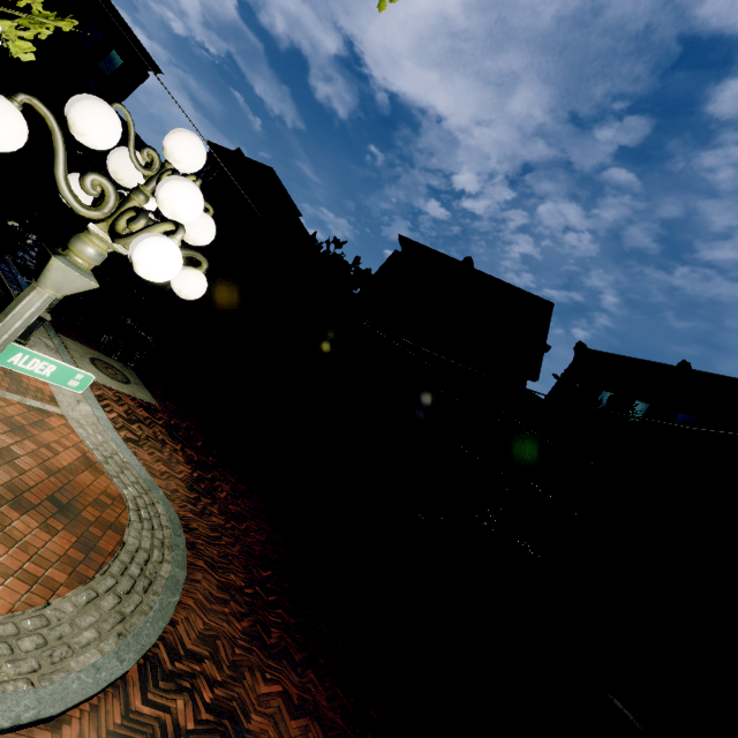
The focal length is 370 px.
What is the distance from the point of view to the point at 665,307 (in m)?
75.8

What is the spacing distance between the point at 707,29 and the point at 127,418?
4521 inches

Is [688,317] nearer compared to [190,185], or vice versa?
[190,185]

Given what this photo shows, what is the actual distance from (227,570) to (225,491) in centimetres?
260

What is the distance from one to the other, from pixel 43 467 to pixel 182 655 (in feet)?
9.63

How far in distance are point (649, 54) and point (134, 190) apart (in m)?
115

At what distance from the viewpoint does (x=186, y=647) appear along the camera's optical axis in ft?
13.5

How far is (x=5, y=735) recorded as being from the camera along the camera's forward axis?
2.49m

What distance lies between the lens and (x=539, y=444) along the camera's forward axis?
15109 millimetres

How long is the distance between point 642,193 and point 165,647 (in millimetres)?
105043

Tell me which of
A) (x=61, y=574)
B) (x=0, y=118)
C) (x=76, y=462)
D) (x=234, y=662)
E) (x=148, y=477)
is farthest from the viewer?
(x=148, y=477)

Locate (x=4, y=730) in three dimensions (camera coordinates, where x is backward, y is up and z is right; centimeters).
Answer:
(-247, -242, -245)

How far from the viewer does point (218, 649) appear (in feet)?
14.5

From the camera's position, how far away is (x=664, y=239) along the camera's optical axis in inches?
3024

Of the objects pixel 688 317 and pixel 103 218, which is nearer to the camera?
pixel 103 218

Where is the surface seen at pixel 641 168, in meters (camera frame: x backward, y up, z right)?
(-79.38, 43.04, 58.66)

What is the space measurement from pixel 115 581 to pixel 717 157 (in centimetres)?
10668

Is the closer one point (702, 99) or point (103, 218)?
point (103, 218)

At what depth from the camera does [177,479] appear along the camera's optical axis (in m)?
7.19

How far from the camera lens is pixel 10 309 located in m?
2.12

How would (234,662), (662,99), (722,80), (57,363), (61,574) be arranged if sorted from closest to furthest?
(57,363), (61,574), (234,662), (722,80), (662,99)

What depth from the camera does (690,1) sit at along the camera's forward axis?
71375 millimetres

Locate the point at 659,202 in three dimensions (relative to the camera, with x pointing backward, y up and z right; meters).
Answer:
(-77.44, 34.97, 60.86)
